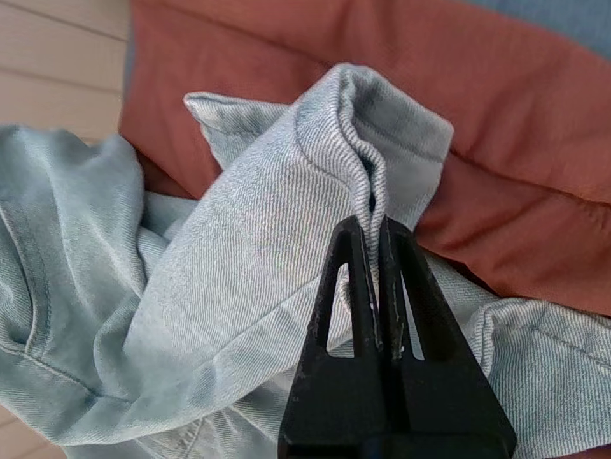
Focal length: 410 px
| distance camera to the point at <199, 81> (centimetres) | 25.2 |
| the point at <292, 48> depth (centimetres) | 22.7 |
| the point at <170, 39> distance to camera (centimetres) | 26.1 |
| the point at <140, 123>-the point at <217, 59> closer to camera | point at <217, 59> |
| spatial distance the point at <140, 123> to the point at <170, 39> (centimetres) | 5.8 |
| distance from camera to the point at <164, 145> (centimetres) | 27.3 |
